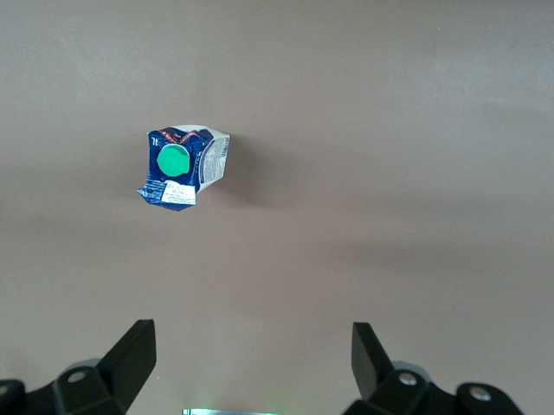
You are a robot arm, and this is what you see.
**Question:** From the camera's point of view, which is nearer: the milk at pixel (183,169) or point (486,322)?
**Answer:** The milk at pixel (183,169).

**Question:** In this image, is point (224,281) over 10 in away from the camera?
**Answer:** Yes.

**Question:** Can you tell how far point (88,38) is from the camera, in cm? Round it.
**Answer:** 49 cm.

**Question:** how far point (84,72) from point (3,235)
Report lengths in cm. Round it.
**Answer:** 32 cm.

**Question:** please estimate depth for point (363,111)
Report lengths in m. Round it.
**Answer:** 0.52 m.

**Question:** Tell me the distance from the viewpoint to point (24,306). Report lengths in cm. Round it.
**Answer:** 61 cm.

